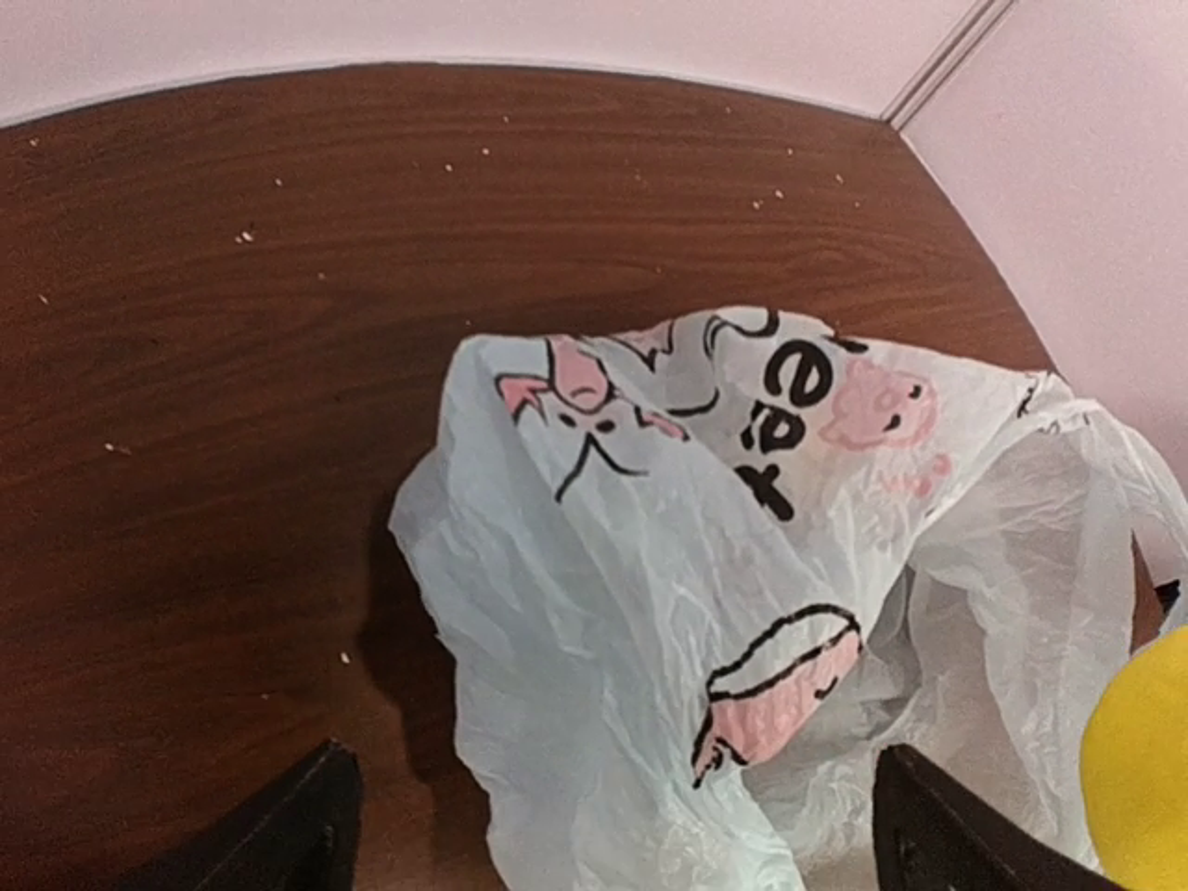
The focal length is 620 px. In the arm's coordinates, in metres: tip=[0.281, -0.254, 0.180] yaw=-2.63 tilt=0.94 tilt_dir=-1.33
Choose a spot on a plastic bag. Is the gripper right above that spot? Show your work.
Plastic bag: pixel (711, 542)
Going straight down, the gripper lands at: (515, 773)
Offset right in the image ≈ 0.035 m
Offset up in the image ≈ 0.057 m
Image right, in the arm's axes = (cos(yaw), sin(yaw)) = (cos(-2.63), sin(-2.63)) = (-0.872, -0.490)
Image up, in the arm's axes = (-sin(yaw), cos(yaw)) = (0.490, -0.872)
Move = offset right * image right + offset up * image up = 0.035 * (-0.872, -0.490) + 0.057 * (0.490, -0.872) = (-0.003, -0.067) m
Target = tip + move = (0.281, -0.254) + (-0.003, -0.067) = (0.278, -0.321) m
Length of the move = sqrt((-0.003)^2 + (-0.067)^2) = 0.067 m
Lined up (within 0.02 m)? 0.067 >= 0.02, so no
